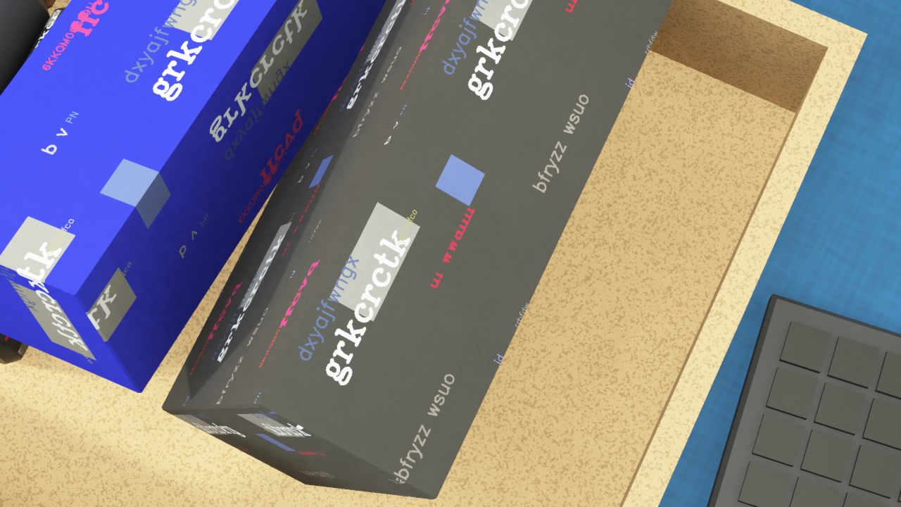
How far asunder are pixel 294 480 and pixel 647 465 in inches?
5.82

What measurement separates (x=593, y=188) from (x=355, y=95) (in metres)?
0.12

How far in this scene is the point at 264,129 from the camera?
67.0cm

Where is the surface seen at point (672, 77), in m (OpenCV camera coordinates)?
(0.090, -0.072, 0.764)

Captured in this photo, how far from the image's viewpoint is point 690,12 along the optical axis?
0.72 metres

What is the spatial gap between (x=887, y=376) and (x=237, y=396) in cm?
26.3

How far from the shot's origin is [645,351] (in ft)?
2.41

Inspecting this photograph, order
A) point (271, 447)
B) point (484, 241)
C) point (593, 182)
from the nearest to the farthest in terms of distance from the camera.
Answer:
point (484, 241)
point (271, 447)
point (593, 182)

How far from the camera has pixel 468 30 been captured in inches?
23.67

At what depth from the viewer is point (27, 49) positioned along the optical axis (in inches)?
28.89

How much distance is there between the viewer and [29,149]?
630 mm

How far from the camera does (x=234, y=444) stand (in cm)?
70.4

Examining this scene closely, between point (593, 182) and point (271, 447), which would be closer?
point (271, 447)

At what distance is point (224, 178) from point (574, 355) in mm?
163

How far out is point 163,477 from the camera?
0.72 meters

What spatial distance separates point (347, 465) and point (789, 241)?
23.5cm

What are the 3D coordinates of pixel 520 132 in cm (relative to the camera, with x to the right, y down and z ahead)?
(2.3, -3.9, 60.5)

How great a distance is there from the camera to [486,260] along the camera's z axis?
1.958 feet

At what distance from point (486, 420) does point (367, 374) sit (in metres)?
0.15

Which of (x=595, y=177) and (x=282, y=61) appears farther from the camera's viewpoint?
(x=595, y=177)

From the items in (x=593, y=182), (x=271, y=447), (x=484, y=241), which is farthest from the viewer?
(x=593, y=182)

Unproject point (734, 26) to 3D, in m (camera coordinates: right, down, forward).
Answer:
(0.107, -0.086, 0.710)

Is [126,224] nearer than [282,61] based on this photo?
Yes
